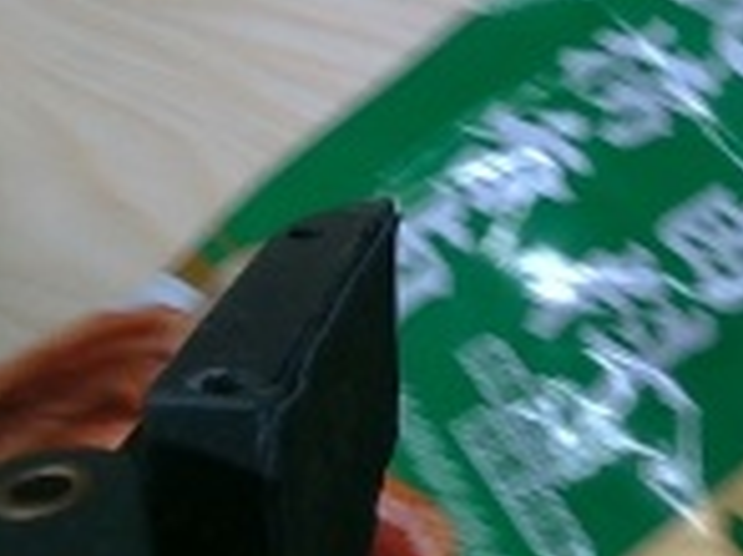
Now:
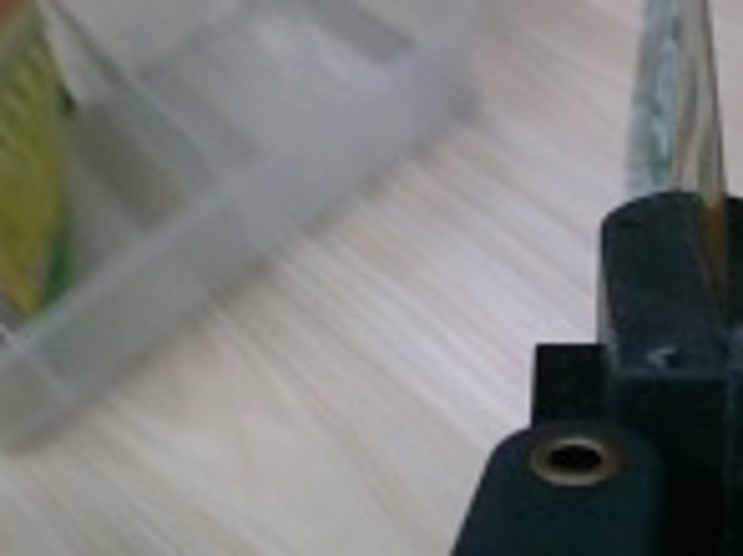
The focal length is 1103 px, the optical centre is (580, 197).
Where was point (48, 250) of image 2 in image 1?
out of view
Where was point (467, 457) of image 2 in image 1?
out of view
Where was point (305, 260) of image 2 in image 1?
out of view
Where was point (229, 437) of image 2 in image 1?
out of view
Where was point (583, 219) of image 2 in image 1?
out of view
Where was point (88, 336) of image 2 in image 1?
out of view
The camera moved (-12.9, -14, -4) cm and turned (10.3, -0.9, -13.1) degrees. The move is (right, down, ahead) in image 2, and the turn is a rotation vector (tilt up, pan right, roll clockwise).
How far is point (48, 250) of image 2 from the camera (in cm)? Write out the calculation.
Same point in image 1: out of view, so can't triangulate
Depth by eye ≈ 34.6 cm
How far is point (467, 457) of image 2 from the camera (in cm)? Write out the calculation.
Same point in image 1: out of view, so can't triangulate
Depth by eye ≈ 33.4 cm
